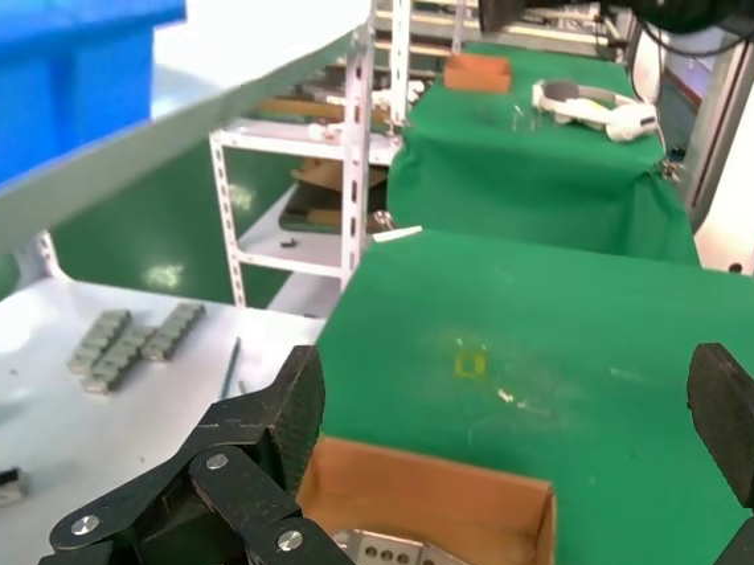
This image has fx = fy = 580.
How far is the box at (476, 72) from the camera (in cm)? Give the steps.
True span ≈ 17.2 cm
Edges: (445, 70), (509, 75)
Apparent span = √((509 − 445)² + (75 − 70)²) = 64 px
Distance = focal length × true span / apparent span = 580 × 17.2 / 64 = 155.9 cm
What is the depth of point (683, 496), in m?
0.491
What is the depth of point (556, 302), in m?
0.714
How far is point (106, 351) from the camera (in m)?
0.697
